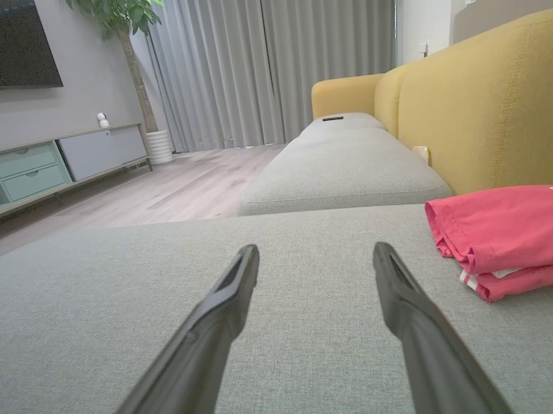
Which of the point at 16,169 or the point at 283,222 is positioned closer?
the point at 283,222

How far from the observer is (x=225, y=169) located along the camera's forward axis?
279.6 centimetres

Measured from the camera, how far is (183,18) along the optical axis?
3735 mm

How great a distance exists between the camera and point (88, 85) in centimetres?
298.8

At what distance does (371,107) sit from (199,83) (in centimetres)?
237.6

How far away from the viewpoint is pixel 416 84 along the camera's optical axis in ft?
3.73

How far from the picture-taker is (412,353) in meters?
0.07

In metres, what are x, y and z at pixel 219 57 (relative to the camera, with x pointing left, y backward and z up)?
(0.699, -3.795, 1.880)

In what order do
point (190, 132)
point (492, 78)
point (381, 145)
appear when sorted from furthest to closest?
point (190, 132) → point (381, 145) → point (492, 78)

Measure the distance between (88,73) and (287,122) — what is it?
2.16m

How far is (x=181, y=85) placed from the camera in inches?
158.79

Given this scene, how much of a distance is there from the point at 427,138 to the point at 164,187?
2.08 m

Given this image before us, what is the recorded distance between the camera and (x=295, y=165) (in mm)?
880

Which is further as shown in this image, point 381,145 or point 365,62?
point 365,62

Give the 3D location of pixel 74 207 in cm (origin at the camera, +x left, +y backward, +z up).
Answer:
(149.4, -227.0, -0.8)

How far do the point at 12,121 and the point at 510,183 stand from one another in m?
3.05

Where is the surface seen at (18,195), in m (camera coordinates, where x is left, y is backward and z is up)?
(1.642, -1.963, 0.068)

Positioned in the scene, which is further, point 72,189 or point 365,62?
point 365,62

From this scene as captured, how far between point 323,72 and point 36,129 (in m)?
2.93

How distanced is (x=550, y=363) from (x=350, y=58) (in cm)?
389.5

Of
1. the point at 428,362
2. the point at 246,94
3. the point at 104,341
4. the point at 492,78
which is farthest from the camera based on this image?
the point at 246,94

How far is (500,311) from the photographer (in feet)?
0.68

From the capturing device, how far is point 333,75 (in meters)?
3.58
